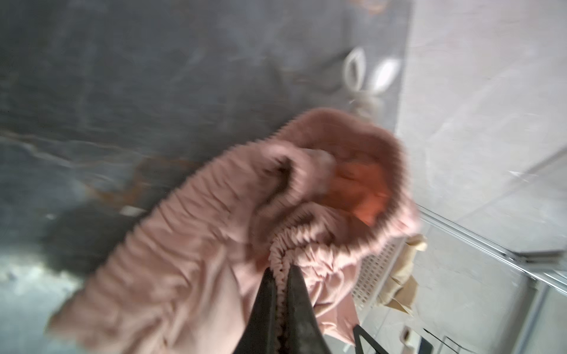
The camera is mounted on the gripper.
**whats closer to the camera point (269,102) or point (480,106)**
Point (269,102).

**From the camera, how far is point (391,334)?**
Approximately 70.1 centimeters.

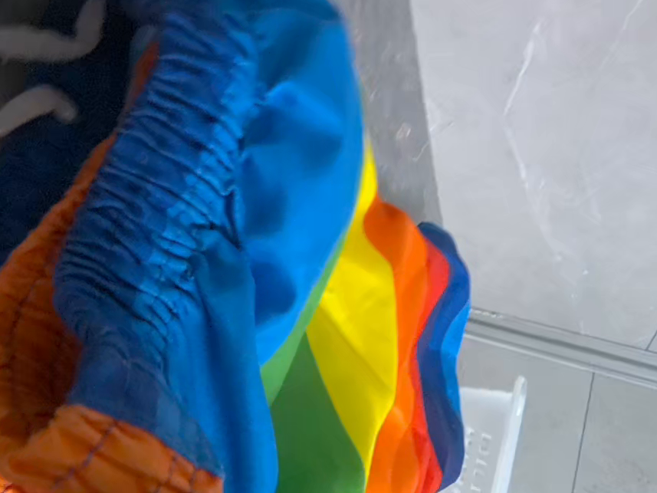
**whats closer to the camera point (69,231) or point (533,377)**
Point (69,231).

**From the camera, how far is point (464,171)?**
Approximately 60.0 centimeters.

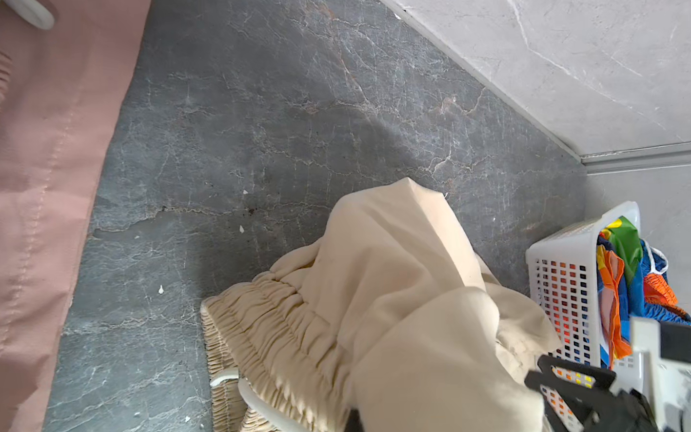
**whats closer to the camera point (642,309) or point (394,421)**
Point (394,421).

**From the camera, how far is point (603,354)?**
Approximately 43.4 centimeters.

